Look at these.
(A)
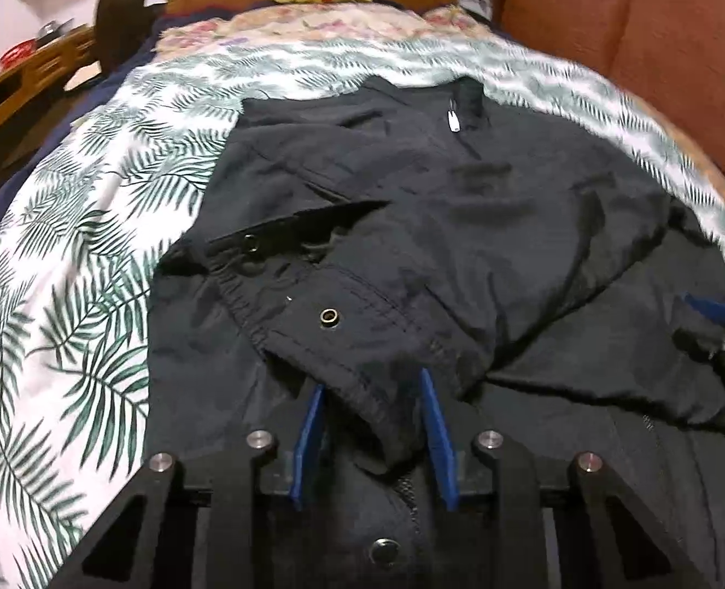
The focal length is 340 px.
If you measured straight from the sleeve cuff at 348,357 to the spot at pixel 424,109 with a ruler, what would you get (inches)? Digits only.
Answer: 14.3
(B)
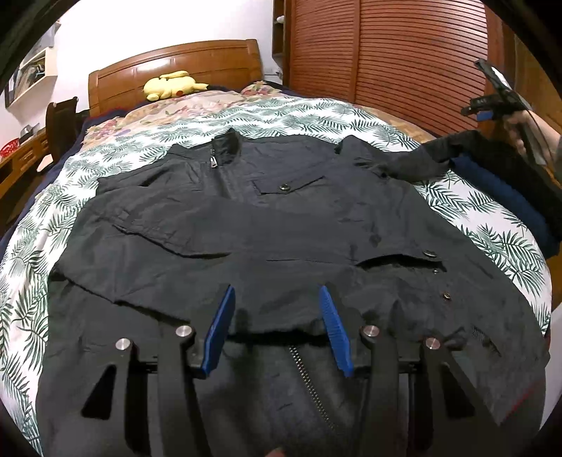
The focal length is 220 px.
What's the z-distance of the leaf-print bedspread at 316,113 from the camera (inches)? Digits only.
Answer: 25.4
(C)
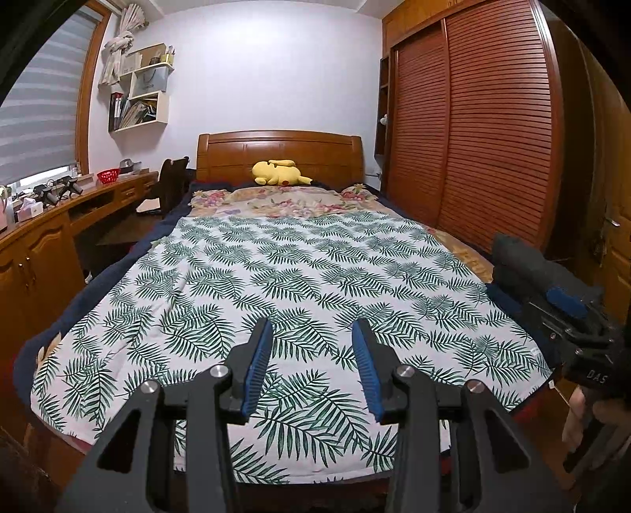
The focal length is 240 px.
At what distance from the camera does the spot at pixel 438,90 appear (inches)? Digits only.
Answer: 39.9
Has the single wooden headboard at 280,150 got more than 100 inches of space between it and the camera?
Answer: no
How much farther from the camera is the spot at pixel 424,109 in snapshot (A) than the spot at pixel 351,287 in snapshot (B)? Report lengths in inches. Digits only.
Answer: 7.7
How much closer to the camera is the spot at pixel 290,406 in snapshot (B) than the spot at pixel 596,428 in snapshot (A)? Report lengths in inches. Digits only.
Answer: 1.2
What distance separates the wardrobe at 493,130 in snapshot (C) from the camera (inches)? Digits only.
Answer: 28.7
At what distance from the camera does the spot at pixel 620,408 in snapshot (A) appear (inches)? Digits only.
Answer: 5.3
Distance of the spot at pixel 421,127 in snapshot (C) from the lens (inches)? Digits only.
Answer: 50.7
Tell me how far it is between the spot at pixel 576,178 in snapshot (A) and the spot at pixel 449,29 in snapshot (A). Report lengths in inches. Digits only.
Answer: 44.4
